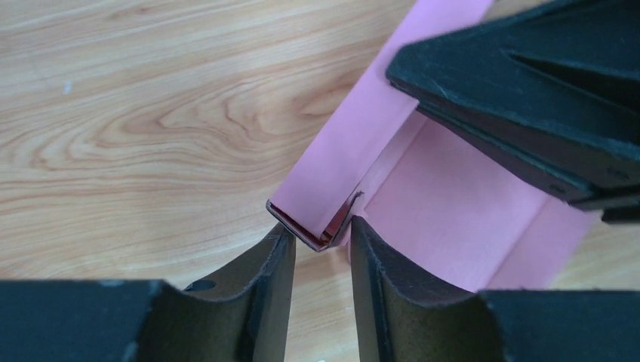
Pixel (x=583, y=193) is how far from the camera? Answer: Around 4.1 inches.
Pixel (x=368, y=137) is how far from the camera? Answer: Around 4.5 inches.
Pixel (x=568, y=56) is how far from the camera? Answer: Around 3.8 inches.
Pixel (x=75, y=29) is how far from the camera? Answer: Around 7.5 inches.
Pixel (x=397, y=82) is how far from the camera? Answer: Around 4.3 inches.
Pixel (x=515, y=76) is how far from the camera? Answer: Around 3.9 inches.
depth of pixel (x=443, y=290) Answer: Around 2.7 inches.
